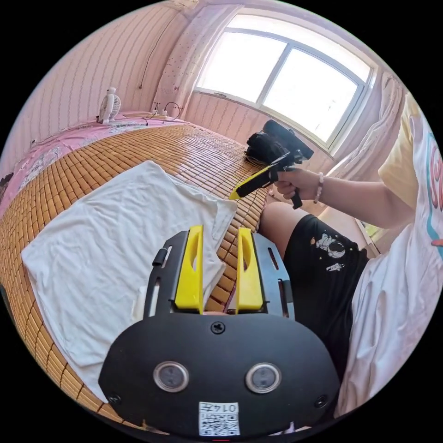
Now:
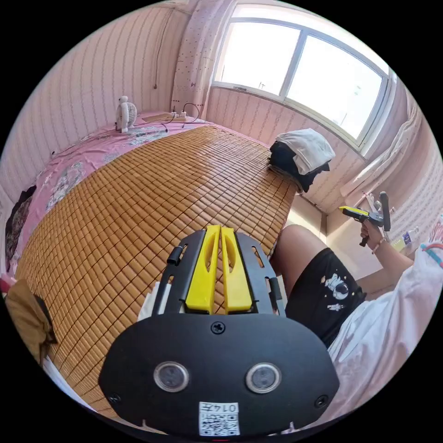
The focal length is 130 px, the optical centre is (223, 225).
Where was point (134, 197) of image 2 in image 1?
[109, 170]
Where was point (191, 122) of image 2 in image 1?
[170, 120]
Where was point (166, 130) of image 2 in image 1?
[146, 124]
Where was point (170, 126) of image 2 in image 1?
[150, 121]
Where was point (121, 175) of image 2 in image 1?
[98, 153]
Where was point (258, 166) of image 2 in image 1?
[236, 157]
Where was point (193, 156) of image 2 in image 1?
[172, 143]
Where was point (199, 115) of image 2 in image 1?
[179, 115]
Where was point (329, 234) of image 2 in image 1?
hidden
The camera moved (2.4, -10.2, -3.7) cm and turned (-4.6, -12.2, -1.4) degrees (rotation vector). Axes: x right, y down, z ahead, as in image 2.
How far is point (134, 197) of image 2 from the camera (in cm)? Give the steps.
Same point in image 1: (109, 170)
Lens distortion: too large to triangulate
Depth ≈ 36.0 cm
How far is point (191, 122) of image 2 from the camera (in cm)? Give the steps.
Same point in image 1: (170, 120)
Lens distortion: too large to triangulate
Depth ≈ 86.5 cm
